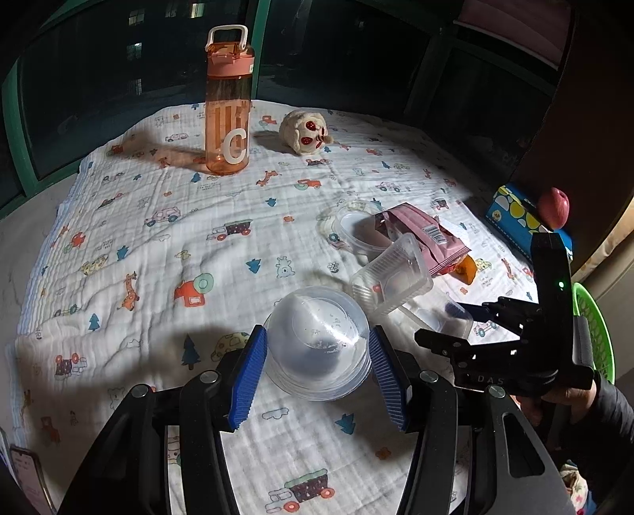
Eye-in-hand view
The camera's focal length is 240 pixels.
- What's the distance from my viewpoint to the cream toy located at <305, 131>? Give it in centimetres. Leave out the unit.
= 38.4
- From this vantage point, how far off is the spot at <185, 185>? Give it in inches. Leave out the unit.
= 12.6
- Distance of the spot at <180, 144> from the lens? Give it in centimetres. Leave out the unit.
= 40.2
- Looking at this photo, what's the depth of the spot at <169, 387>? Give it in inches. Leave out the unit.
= 6.2
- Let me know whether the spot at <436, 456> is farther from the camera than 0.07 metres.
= no
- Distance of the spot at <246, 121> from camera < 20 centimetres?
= no
